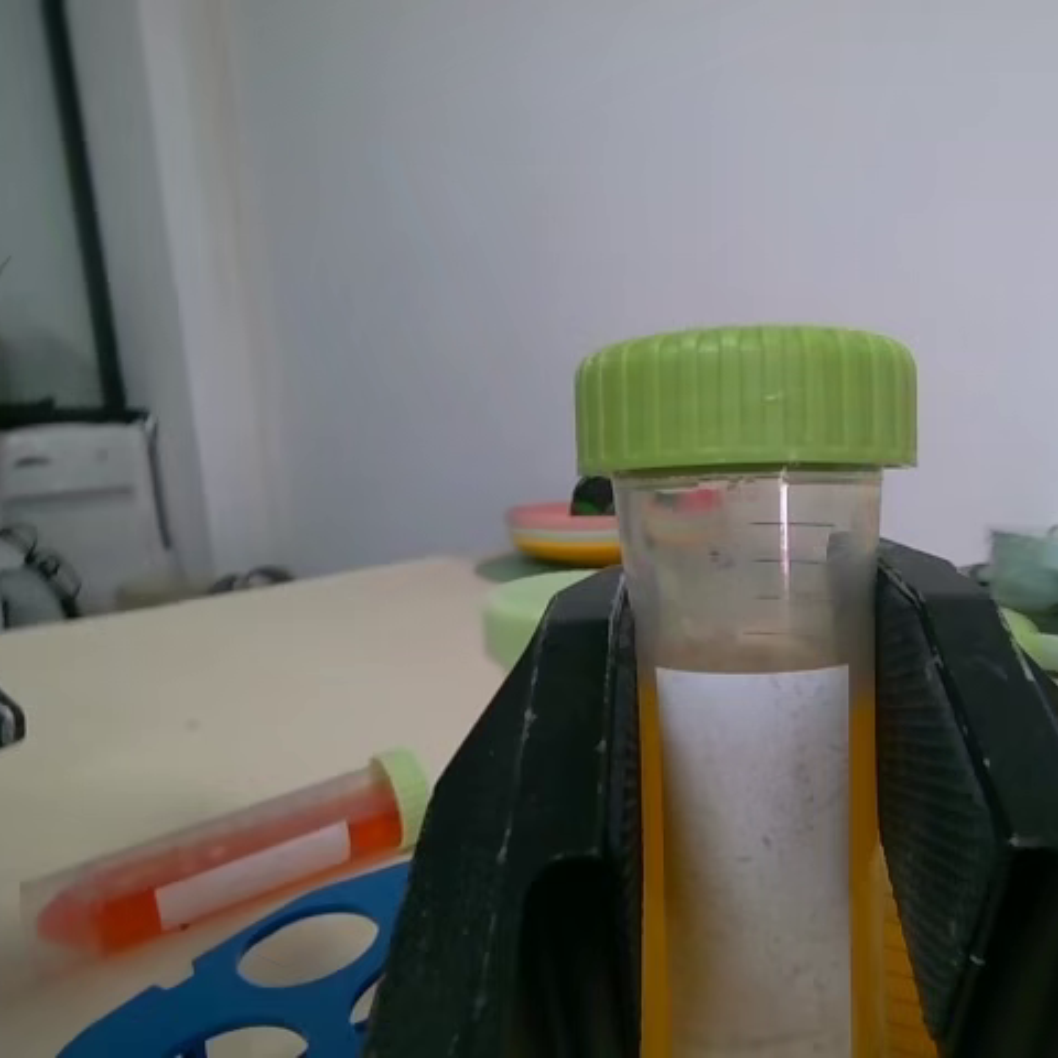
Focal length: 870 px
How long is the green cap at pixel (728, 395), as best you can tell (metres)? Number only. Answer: 0.032
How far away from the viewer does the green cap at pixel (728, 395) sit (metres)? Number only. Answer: 0.072
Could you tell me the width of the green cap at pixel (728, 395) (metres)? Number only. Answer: 0.012
